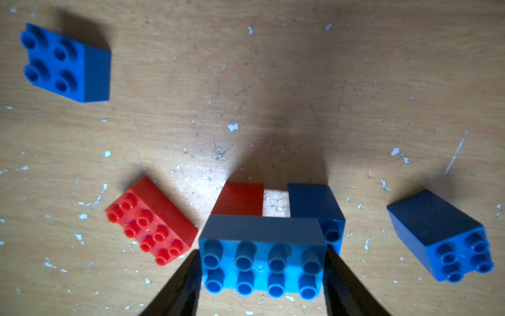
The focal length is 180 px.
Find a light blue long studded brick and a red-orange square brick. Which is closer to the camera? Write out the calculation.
Light blue long studded brick: at (262, 253), depth ≈ 8.0 cm
Red-orange square brick: at (151, 221), depth ≈ 13.2 cm
Comparison: 8.0 < 13.2
Answer: light blue long studded brick
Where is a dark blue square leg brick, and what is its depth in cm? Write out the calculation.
Pixel: (313, 202)
Edge pixels: (288, 184), (344, 228)
Size in pixels = √((344 − 288)² + (228 − 184)²) = 71 px
True size ≈ 4.7 cm
Distance = focal length × true size / size in pixels = 180 × 4.7 / 71 = 11.9 cm
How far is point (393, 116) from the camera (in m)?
0.119
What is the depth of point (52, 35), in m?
0.097
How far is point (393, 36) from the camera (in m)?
0.104
